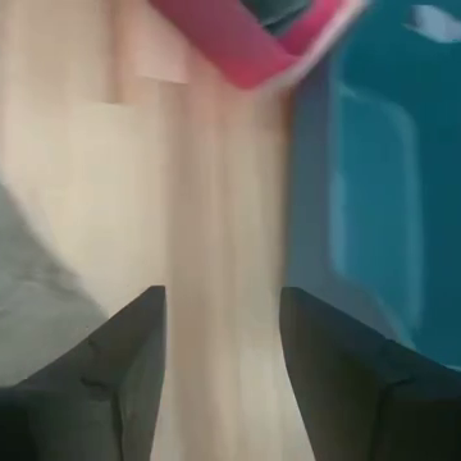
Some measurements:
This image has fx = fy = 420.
Prompt: What's the distance to the teal bin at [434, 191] from the camera position?
Response: Approx. 39.3cm.

Prompt: Determine if the teal bin is positioned left of the end effector. (yes/no)
Response: No.

